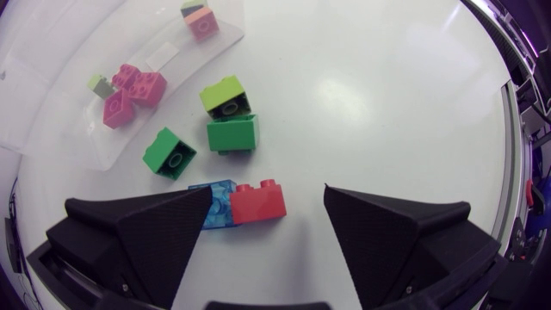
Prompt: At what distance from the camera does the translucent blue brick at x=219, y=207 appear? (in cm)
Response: around 12.1 centimetres

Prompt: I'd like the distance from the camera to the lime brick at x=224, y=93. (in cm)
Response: around 13.7 centimetres

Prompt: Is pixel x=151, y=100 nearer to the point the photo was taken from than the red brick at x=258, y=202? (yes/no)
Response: no

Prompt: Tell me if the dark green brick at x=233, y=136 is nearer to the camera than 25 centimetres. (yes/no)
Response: yes

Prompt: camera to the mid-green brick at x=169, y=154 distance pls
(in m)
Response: around 0.126 metres

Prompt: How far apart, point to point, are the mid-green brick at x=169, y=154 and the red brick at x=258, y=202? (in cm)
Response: around 7.1 centimetres

